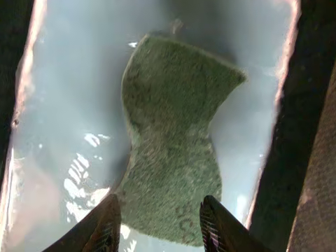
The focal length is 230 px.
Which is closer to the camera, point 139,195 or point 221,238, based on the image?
point 221,238

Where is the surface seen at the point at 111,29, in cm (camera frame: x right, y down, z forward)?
(-3.7, -6.3, 14.8)

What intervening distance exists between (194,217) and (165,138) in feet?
0.17

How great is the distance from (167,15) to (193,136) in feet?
0.27

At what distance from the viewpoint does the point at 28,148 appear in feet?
0.48

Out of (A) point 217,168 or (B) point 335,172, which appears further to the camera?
(B) point 335,172

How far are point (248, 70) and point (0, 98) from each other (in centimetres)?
15.8

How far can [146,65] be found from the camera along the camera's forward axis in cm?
13.4

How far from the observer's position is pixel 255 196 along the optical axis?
166 millimetres

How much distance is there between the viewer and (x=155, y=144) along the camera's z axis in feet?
0.44

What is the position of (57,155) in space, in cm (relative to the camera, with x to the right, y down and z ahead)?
(-7.4, 2.0, 14.9)

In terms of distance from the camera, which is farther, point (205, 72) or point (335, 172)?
point (335, 172)

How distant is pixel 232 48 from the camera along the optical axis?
0.519 feet

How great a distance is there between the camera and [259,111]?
0.16m

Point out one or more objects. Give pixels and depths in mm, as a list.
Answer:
- green scouring sponge [173,126]: 135 mm

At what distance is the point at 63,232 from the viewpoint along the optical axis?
0.507 ft

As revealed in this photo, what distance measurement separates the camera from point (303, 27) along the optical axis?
0.16 m
